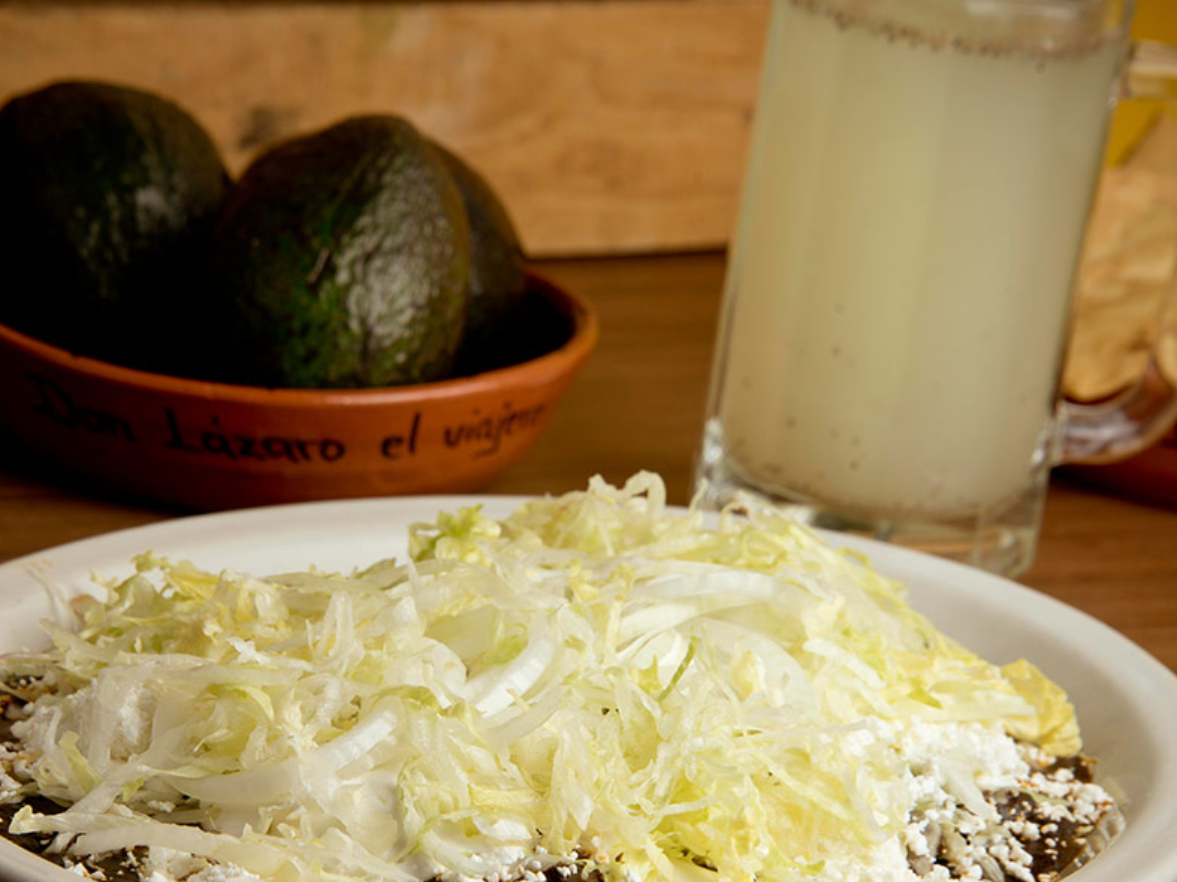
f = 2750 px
Q1. The clay bowl @ (250, 420): more than 400 millimetres from the lens or not?
A1. Yep.

Q2. Tell me which of the shredded lettuce and the point at (444, 301) is more distant from the lens.
A2. the point at (444, 301)

Q3. If I'm looking through this camera, how far away is the avocado @ (85, 214)?
A3. I'd say 742 millimetres.

